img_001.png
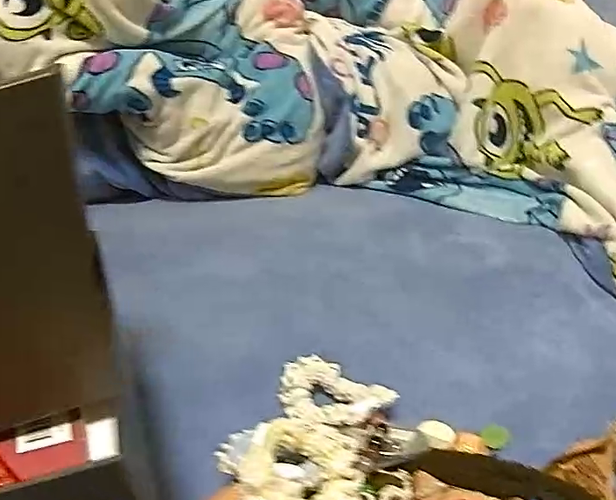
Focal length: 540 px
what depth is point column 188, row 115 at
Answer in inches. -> It's about 24.9 inches away.
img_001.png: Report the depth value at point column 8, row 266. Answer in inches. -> Its depth is about 10.5 inches.
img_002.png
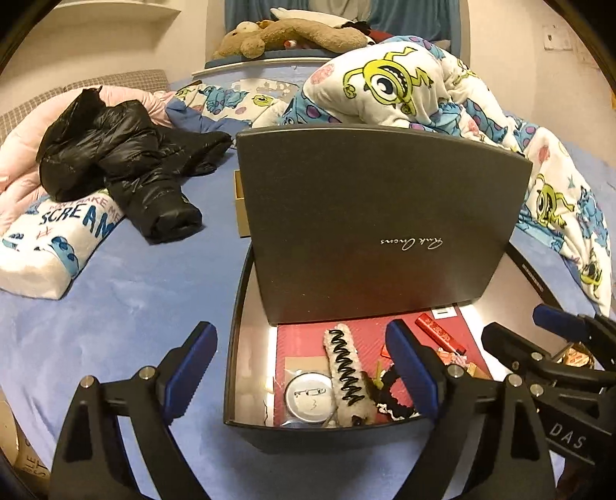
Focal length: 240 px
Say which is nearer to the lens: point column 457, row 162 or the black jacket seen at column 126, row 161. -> That's point column 457, row 162.
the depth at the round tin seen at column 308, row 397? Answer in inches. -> It's about 8.0 inches away.
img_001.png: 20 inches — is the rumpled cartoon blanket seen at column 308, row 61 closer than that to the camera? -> No.
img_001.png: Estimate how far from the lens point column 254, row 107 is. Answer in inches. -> It's about 25.9 inches away.
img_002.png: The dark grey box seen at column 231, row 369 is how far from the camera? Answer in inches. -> That's 4.7 inches.
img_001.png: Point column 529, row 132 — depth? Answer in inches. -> Approximately 27.6 inches.
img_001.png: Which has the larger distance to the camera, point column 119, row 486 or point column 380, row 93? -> Point column 380, row 93, it's more distant.
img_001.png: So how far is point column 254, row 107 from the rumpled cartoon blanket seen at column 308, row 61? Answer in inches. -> ~4.1 inches
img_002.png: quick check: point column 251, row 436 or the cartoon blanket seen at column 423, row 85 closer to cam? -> Looks like point column 251, row 436.
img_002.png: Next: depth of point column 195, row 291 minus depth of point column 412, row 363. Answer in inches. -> Approximately 9.5 inches.
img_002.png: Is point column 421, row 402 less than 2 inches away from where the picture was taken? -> No.
